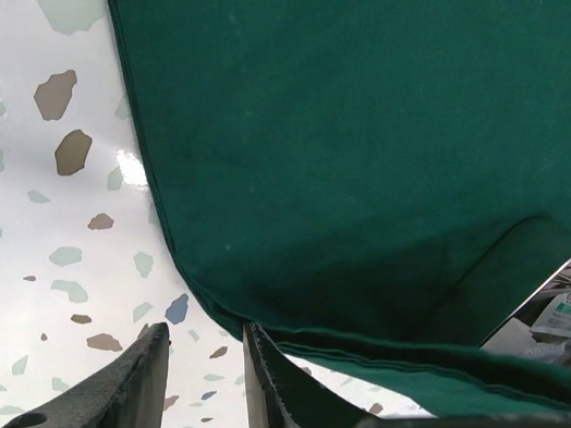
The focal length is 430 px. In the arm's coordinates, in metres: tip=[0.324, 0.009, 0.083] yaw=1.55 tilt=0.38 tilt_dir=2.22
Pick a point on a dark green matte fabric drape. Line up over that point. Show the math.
Dark green matte fabric drape: at (345, 145)
Where the gripper would land: (168, 230)
Error right in the image: about 0.090 m
Error up in the image: about 0.032 m
Image right, in the arm's axes = (cos(yaw), sin(yaw)) = (cos(1.55), sin(1.55)) = (0.021, 1.000)
Image up, in the arm's axes = (-sin(yaw), cos(yaw)) = (-1.000, 0.021)
Move = error right * image right + error up * image up = 0.090 * (0.021, 1.000) + 0.032 * (-1.000, 0.021) = (-0.030, 0.091) m
Goal = tip + move = (0.324, 0.009) + (-0.030, 0.091) = (0.294, 0.100) m
Length of the move = sqrt((-0.030)^2 + 0.091^2) = 0.096 m
Lined up already (within 0.02 m)? 0.096 >= 0.02, so no
